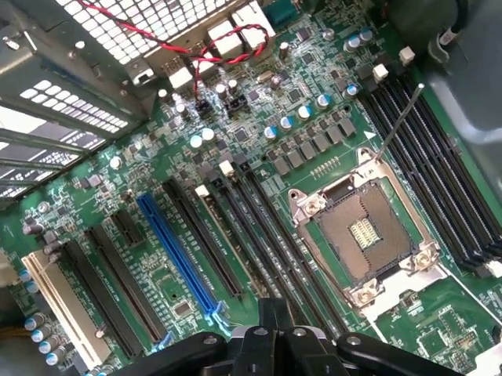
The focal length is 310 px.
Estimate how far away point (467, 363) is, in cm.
21.4
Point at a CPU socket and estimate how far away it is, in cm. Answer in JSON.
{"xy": [365, 239], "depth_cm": 21.4}
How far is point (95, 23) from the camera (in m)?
0.133
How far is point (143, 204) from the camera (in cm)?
20.3
